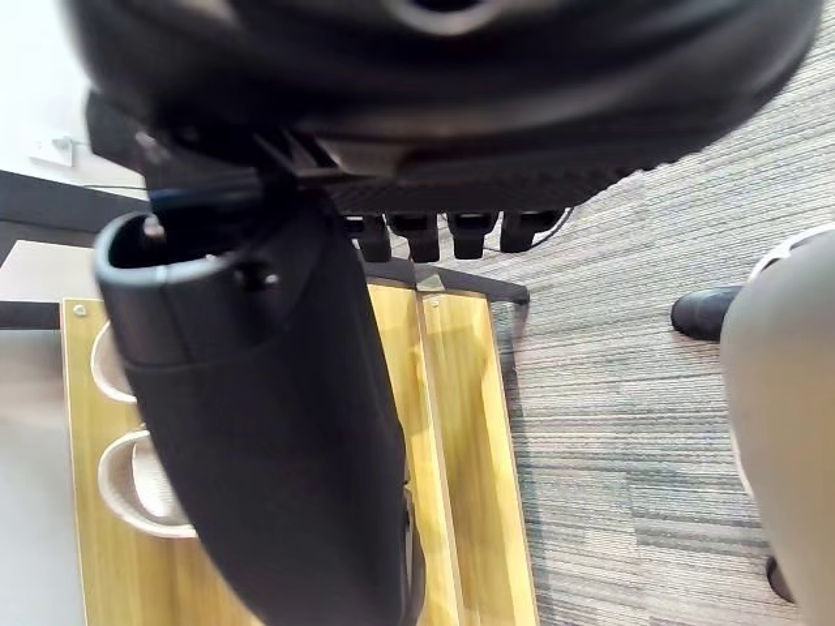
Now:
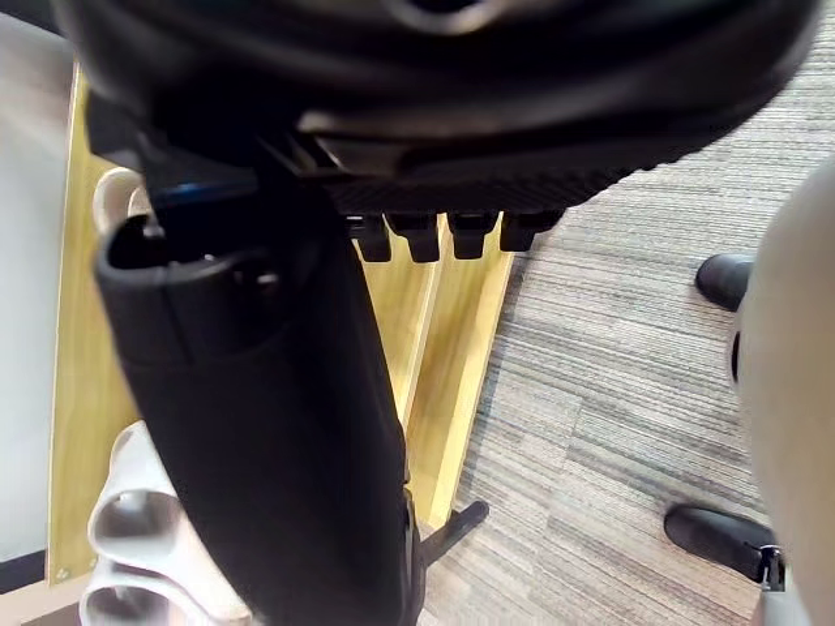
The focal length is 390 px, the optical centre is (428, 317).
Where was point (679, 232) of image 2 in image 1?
[637, 289]
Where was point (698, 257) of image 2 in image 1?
[665, 304]
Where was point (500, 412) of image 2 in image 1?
[550, 515]
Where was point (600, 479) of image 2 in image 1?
[683, 556]
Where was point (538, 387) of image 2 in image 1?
[577, 476]
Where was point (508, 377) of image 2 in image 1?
[542, 474]
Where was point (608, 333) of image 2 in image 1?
[619, 398]
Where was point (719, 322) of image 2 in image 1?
[716, 356]
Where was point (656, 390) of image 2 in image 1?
[692, 441]
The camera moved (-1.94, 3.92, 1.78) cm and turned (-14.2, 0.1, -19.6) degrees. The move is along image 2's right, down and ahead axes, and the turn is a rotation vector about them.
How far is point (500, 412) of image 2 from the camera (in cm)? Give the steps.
In image 1: (550, 515)
Lens distortion: small
Without the rotation = (550, 515) rotated by (14.2, -0.1, 19.6) degrees = (487, 432)
Shift in y = 432 - 412 = 20 px
Pixels from centre = 432 - 317 = 115 px
Depth = (focal length × move down - pixels from centre × move ahead) / shift = (390 × 3.92 - 115 × 1.78) / 20 = (1528.8 - 204.7) / 20 = 1324.1 / 20 = 66.2 cm
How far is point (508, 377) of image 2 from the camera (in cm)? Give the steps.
In image 1: (542, 474)
Lens distortion: small
Without the rotation = (542, 474) rotated by (14.2, -0.1, 19.6) degrees = (494, 398)
Shift in y = 398 - 377 = 21 px
Pixels from centre = 398 - 317 = 81 px
Depth = (focal length × move down - pixels from centre × move ahead) / shift = (390 × 3.92 - 81 × 1.78) / 21 = (1528.8 - 144.18) / 21 = 1384.62 / 21 = 65.9 cm
